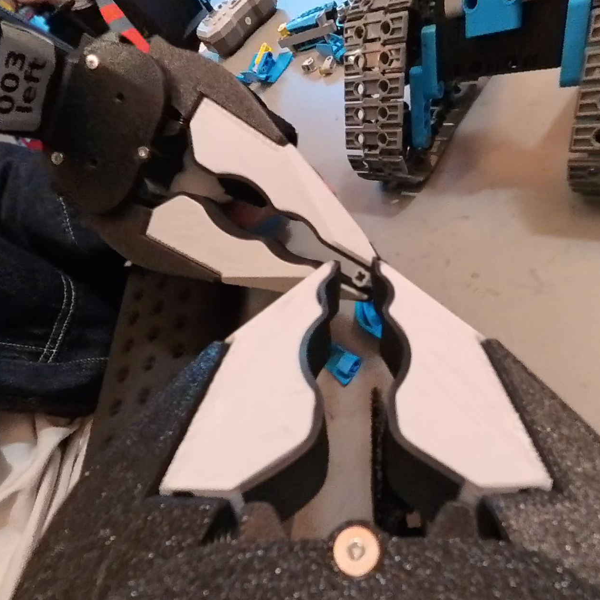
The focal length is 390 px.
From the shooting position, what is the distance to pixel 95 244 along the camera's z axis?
358 mm

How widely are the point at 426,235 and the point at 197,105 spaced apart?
126 mm

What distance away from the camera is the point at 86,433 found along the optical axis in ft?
1.08

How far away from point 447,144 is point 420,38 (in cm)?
6.6

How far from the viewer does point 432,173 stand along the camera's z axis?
225 mm

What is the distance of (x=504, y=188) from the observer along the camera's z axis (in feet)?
0.63

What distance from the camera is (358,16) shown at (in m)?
0.19

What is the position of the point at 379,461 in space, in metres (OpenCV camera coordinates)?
(0.036, 0.069, 0.161)

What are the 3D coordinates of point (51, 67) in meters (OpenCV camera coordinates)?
(-0.098, -0.096, 0.179)

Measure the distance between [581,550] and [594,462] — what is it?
17mm

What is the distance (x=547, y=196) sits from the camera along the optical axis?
0.573 ft

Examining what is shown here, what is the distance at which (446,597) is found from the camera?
0.145 ft

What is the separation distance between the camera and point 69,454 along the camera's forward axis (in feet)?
1.05

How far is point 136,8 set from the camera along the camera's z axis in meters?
0.99

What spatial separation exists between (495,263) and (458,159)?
0.260 feet

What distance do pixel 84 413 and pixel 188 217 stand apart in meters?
0.24

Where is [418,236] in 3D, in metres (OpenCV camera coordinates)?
(0.069, -0.036, 0.209)
